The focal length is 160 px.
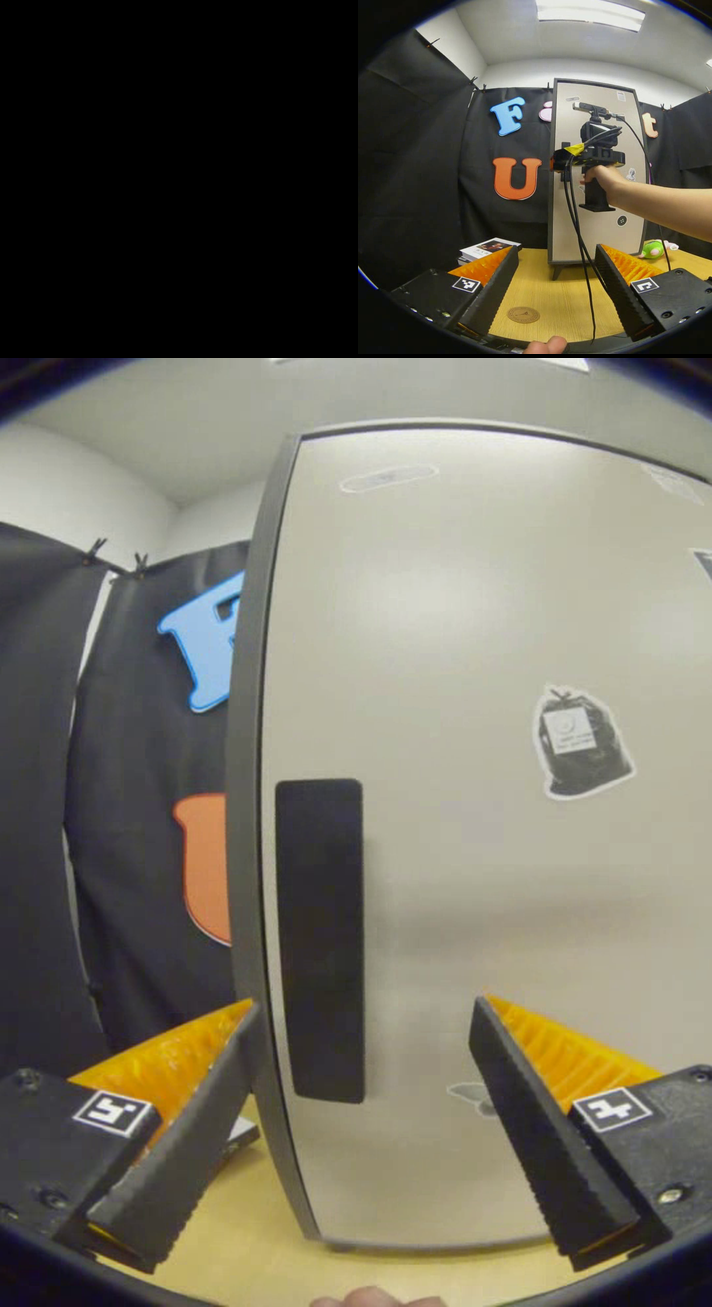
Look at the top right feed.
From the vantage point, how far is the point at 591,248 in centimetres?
46.8

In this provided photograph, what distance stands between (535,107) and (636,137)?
2.758ft

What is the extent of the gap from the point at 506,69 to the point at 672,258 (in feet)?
7.641

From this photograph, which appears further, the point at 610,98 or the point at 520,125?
the point at 520,125

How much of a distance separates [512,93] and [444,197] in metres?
1.038

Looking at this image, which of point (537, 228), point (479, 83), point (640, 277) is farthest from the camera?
point (479, 83)

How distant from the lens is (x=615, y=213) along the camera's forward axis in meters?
0.469

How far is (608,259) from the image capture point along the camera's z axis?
107mm

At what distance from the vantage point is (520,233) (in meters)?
0.897

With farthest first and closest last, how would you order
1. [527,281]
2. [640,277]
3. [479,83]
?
[479,83]
[527,281]
[640,277]

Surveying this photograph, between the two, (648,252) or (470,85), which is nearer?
(648,252)

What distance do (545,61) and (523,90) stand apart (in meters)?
0.724

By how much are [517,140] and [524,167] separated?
227 mm

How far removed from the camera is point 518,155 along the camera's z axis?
1.000 meters

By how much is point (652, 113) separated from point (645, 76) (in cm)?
83.1

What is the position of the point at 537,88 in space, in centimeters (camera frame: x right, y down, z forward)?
(-1.5, -85.0, 114.8)

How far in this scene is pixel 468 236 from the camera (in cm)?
92.4

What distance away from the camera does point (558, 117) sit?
0.544 meters

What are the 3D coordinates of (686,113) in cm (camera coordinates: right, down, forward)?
(119.5, -61.1, 71.8)

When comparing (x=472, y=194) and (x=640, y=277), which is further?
(x=472, y=194)

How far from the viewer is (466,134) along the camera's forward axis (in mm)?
1035

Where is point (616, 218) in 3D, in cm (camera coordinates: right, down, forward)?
(27.3, 16.2, 46.8)

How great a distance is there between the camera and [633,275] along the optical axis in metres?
0.075
